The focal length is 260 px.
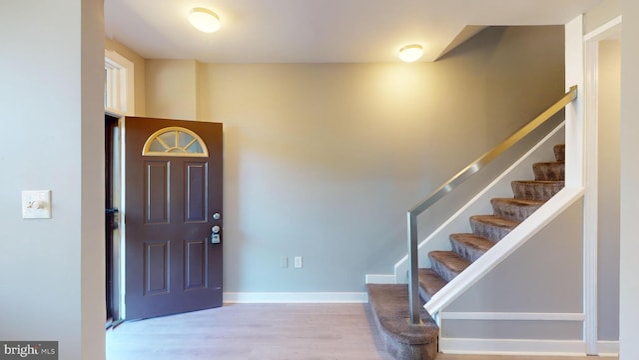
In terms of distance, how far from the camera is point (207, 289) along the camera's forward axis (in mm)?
2633

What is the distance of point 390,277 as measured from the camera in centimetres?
278

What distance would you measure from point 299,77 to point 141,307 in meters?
2.74

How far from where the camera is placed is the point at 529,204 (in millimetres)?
2133

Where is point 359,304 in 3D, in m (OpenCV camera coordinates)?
(0.43, 1.31, 2.73)

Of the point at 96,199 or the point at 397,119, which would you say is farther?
the point at 397,119

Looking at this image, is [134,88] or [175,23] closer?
[175,23]

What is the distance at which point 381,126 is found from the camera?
280 cm

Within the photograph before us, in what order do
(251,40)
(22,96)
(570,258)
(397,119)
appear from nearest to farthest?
1. (22,96)
2. (570,258)
3. (251,40)
4. (397,119)

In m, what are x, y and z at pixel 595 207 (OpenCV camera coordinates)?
(1.98, 0.20, 1.86)

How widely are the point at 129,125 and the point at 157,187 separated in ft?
2.03

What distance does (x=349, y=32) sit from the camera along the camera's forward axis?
2197 millimetres

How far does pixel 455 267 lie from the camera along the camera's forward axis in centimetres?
216

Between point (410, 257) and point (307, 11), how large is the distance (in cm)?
195

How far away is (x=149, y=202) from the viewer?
2.46 m

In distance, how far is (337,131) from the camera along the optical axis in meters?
2.82

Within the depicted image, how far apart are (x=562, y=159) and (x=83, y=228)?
3.71 metres

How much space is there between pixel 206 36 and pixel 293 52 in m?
0.79

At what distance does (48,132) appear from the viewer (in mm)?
1117

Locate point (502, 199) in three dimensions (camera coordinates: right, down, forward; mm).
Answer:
(1822, 194, 2576)

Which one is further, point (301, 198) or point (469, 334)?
point (301, 198)

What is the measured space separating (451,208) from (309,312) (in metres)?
1.85

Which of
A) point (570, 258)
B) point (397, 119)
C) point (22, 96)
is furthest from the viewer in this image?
point (397, 119)
